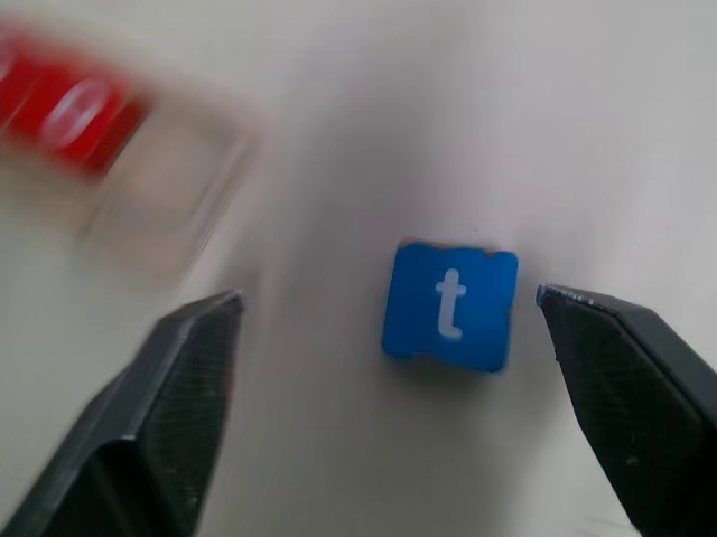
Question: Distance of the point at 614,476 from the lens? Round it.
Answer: approx. 7 centimeters

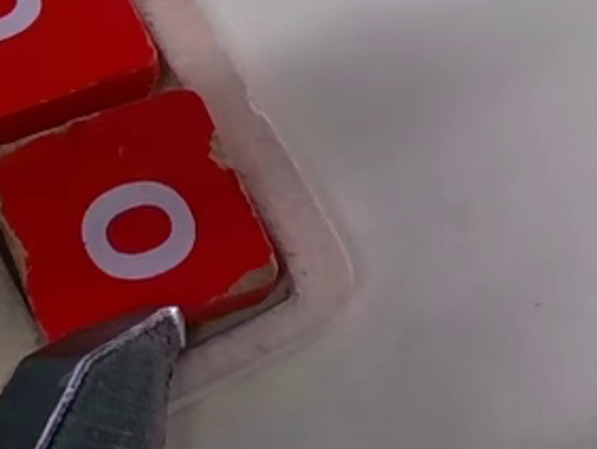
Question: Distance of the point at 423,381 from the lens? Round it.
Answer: approx. 12 centimeters

